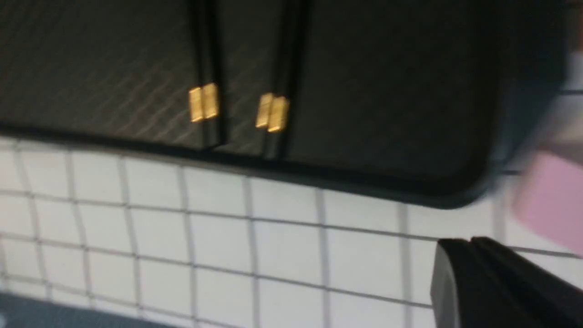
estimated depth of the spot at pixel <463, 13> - 8.2 in
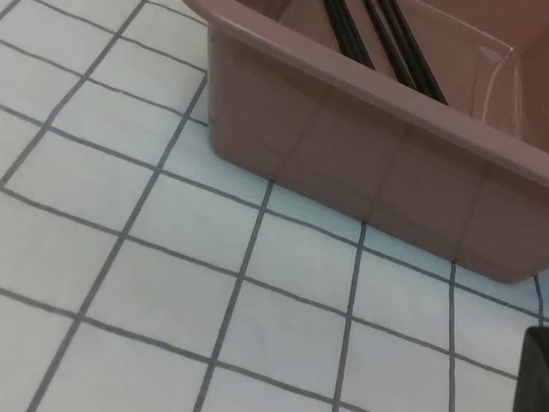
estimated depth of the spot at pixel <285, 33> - 8.9 in
